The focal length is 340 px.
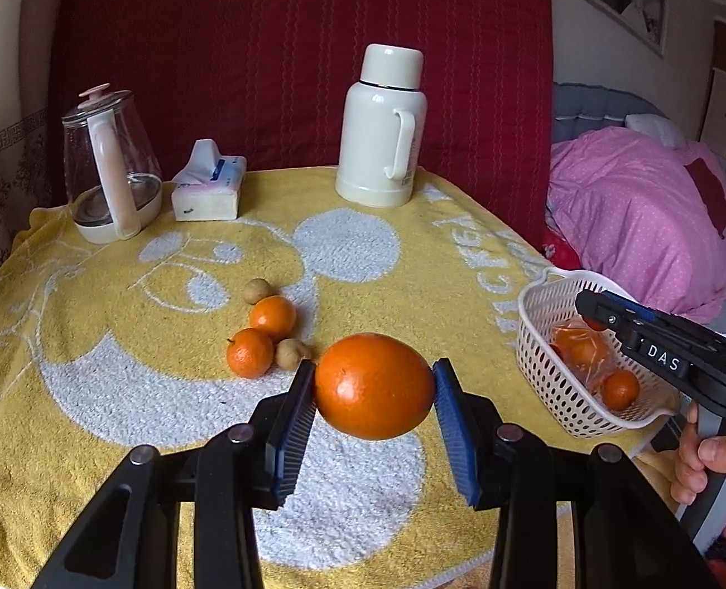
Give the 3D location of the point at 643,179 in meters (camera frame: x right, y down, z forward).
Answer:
(1.064, -0.425, 0.924)

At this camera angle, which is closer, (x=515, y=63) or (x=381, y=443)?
(x=381, y=443)

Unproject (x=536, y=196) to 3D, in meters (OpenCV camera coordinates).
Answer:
(0.675, -0.377, 1.179)

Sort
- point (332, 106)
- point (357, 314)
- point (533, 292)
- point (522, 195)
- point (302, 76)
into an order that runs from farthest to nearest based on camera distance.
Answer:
point (522, 195) > point (332, 106) > point (302, 76) > point (357, 314) > point (533, 292)

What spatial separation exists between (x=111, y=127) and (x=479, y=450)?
42.9 centimetres

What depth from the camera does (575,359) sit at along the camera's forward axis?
27.5cm

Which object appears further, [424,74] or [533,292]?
[424,74]

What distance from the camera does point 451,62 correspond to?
887mm

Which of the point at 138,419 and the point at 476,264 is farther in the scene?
the point at 476,264

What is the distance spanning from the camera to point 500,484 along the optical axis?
6.2 centimetres

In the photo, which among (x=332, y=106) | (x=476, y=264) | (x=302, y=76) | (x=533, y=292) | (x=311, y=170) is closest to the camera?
(x=533, y=292)

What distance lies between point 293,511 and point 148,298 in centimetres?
25.6

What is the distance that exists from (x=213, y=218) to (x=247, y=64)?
0.620 meters

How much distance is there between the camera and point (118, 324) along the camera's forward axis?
0.279m

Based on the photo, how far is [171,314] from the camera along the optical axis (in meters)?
0.301

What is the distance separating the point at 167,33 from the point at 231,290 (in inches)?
33.93

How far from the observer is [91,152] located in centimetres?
29.3

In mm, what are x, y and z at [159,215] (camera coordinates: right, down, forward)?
(-295, -110, 426)

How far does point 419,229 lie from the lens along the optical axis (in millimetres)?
461

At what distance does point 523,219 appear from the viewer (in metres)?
1.203

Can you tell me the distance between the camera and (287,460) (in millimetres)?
73

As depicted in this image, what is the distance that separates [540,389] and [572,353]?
0.192 ft

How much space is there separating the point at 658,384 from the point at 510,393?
0.161 m
